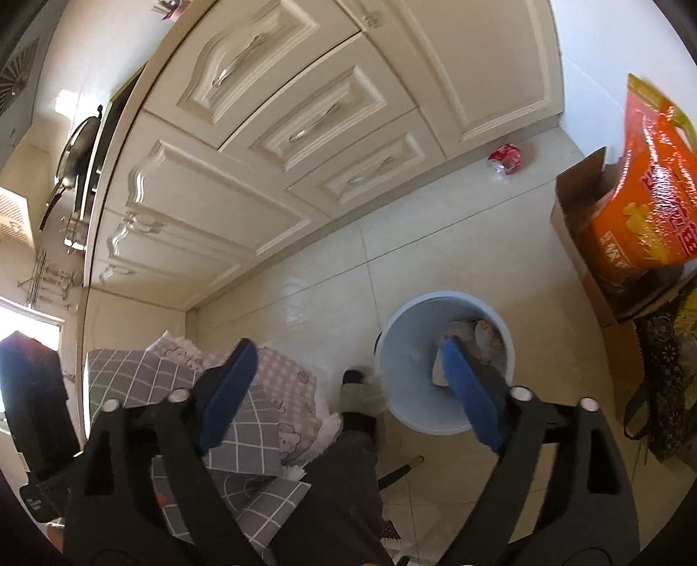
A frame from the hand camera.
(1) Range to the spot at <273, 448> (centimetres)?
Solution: 28.0 cm
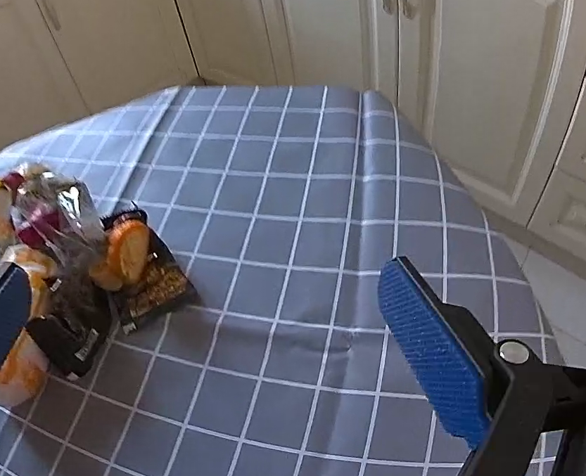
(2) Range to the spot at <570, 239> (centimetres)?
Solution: 90.8 cm
